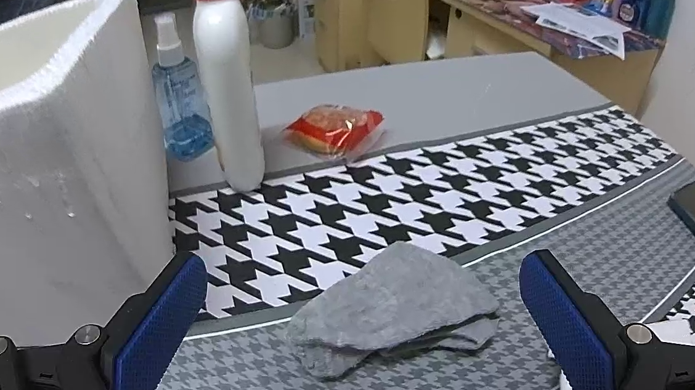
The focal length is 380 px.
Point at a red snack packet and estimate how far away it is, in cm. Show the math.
Pixel: (334, 130)
Endpoints: (286, 127), (372, 134)
Span in the image = √((372 - 286)² + (134 - 127)²) = 86 px
Physical span ≈ 7.8 cm
Distance from the camera = focal length × physical span / span in the image = 380 × 7.8 / 86 = 34.5 cm
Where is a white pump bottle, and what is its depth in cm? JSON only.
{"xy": [227, 83], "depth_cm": 23.7}
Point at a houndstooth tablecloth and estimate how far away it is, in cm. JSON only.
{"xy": [421, 195], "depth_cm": 29.6}
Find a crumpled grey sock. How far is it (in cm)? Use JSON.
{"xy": [395, 311], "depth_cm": 18.1}
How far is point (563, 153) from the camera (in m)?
0.346
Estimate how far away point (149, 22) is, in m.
3.006
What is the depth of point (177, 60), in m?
0.280
